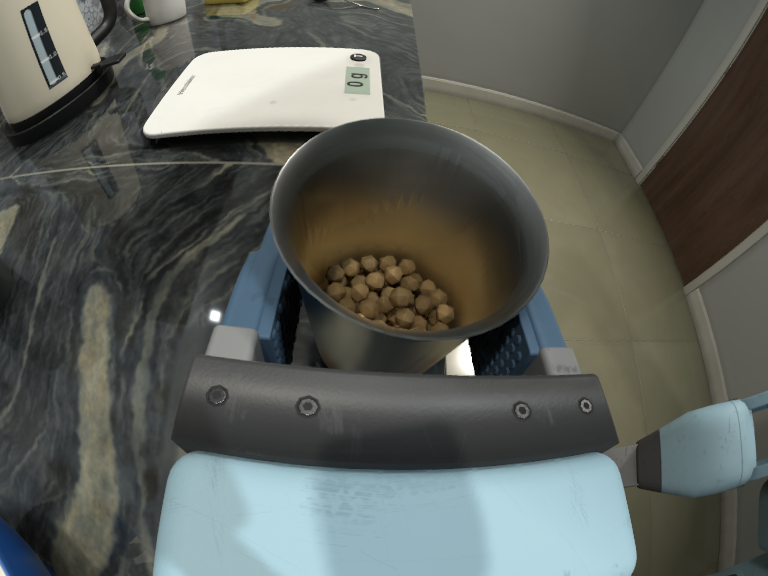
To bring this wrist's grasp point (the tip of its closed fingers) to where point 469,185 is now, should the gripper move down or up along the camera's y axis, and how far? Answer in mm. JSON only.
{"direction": "up", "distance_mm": 25}

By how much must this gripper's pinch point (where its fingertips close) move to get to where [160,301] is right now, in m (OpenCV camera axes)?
(-0.141, 0.018, 0.053)

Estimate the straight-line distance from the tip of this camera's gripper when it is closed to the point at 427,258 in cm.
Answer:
2.6

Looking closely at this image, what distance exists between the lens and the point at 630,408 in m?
1.089

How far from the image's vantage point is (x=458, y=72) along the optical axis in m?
1.770

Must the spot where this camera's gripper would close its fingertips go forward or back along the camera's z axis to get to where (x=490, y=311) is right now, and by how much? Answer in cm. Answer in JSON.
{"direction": "back", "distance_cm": 3.4}

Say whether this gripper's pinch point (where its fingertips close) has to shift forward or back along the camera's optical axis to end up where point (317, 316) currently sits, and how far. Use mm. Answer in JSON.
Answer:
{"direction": "back", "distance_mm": 38}

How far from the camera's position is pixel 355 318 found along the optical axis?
6.8 cm

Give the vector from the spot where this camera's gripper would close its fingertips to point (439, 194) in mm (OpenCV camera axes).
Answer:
(18, -24, -9)

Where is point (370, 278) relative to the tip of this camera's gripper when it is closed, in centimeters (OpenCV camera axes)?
(-0.8, 0.6, 1.4)

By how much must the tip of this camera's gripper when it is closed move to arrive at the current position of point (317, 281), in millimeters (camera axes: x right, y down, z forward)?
(-30, 7, 11)

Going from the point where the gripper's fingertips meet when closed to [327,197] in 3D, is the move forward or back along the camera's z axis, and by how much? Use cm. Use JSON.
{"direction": "back", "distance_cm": 1.9}

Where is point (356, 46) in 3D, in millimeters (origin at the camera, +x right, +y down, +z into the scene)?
(-36, -313, 374)

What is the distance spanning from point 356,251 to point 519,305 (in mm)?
91

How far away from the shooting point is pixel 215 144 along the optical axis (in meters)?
0.254

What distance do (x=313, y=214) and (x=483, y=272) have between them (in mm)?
62

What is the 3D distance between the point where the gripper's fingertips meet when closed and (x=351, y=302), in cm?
2.2

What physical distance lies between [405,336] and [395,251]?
0.304 ft

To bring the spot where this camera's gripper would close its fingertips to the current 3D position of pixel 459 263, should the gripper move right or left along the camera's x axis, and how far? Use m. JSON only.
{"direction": "right", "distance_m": 0.027}

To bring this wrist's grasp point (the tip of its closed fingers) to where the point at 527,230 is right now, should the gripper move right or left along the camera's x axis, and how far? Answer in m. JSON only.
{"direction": "right", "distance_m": 0.038}
